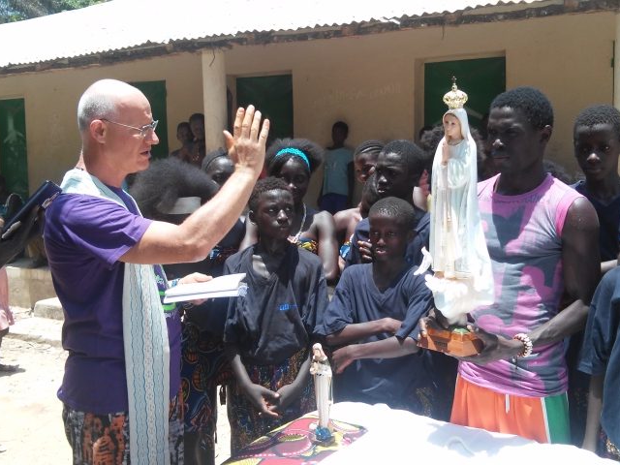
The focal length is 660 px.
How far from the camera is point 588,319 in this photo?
2.09 meters

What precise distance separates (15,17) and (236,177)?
2512 cm

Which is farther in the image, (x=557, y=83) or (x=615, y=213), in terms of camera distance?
(x=557, y=83)

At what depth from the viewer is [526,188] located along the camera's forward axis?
2.17 m

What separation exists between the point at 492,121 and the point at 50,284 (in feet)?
23.4

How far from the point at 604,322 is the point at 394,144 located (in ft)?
5.46

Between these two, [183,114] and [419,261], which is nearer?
[419,261]

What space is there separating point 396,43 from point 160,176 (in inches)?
202

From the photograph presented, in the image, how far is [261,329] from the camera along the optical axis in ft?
9.23

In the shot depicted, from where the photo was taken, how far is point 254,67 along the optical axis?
8514 mm

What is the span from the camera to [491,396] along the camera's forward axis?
7.25 ft

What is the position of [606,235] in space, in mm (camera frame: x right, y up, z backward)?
(1146, -13, -2545)

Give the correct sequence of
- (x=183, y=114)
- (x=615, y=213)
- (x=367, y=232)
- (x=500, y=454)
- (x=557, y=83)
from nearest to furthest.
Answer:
1. (x=500, y=454)
2. (x=615, y=213)
3. (x=367, y=232)
4. (x=557, y=83)
5. (x=183, y=114)

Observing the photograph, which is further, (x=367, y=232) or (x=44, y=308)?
(x=44, y=308)

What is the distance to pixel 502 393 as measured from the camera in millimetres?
2178

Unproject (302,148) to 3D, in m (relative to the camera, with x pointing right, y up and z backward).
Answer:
(-0.04, 0.52, -4.08)

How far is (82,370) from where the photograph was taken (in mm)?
2059

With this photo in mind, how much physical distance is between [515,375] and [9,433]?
4.03 metres

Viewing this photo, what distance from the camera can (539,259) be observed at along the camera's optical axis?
6.89ft

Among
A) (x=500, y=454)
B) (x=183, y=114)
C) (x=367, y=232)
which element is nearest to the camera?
(x=500, y=454)

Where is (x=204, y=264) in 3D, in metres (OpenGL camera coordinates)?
(-0.51, -0.16, -3.22)

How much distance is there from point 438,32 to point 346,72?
1.23 metres

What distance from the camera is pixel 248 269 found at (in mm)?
2889
